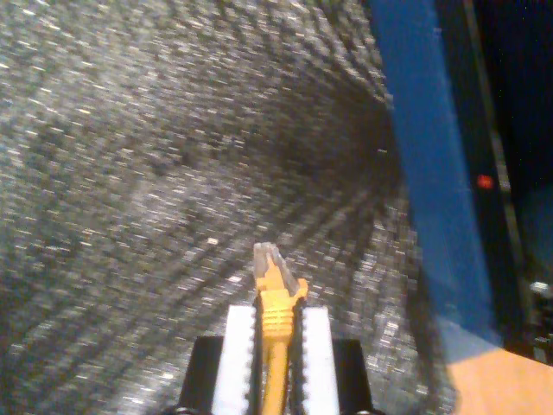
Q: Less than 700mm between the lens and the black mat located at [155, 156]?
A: yes
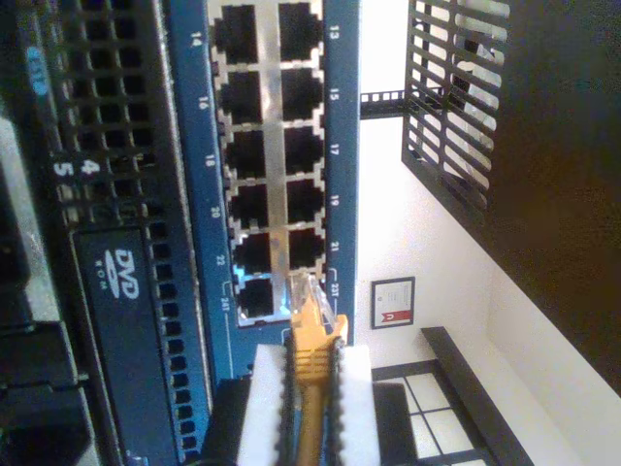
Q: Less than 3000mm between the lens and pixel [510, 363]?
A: no
